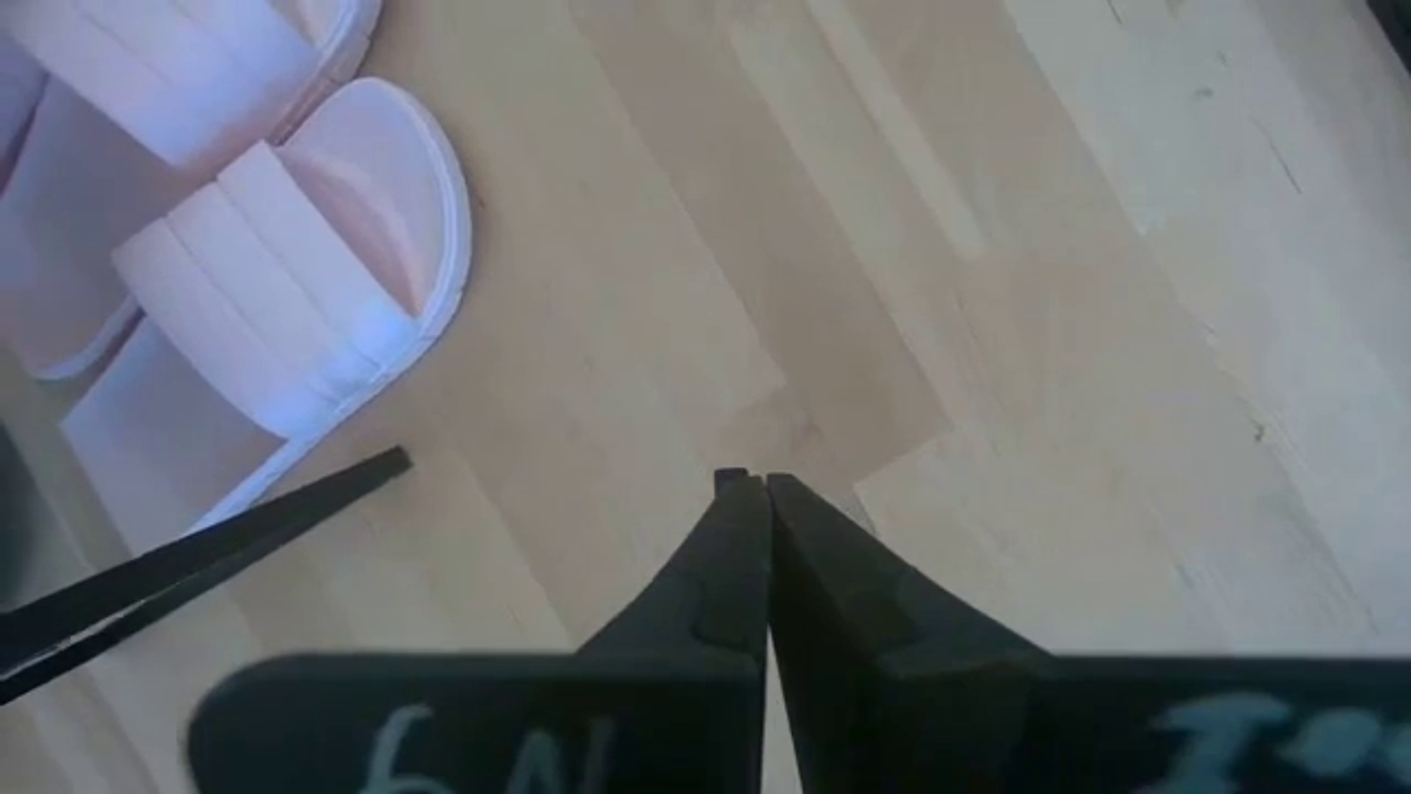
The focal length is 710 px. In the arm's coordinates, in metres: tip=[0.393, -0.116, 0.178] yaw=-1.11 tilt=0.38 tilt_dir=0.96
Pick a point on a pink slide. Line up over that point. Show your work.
Pink slide: at (298, 263)
Going straight down, the gripper lands at: (814, 425)
Gap right in the image ≈ -0.195 m
Gap up in the image ≈ 0.064 m
Image right, in the arm's axes = (cos(yaw), sin(yaw)) = (cos(-1.11), sin(-1.11)) = (0.445, -0.896)
Image up, in the arm's axes = (-sin(yaw), cos(yaw)) = (0.896, 0.445)
Move = gap right * image right + gap up * image up = -0.195 * (0.445, -0.896) + 0.064 * (0.896, 0.445) = (-0.029, 0.203) m
Target = tip + move = (0.393, -0.116) + (-0.029, 0.203) = (0.364, 0.087) m
Distance to move = sqrt((-0.029)^2 + 0.203^2) = 0.205 m
Lined up already (within 0.02 m)? 0.205 >= 0.02, so no
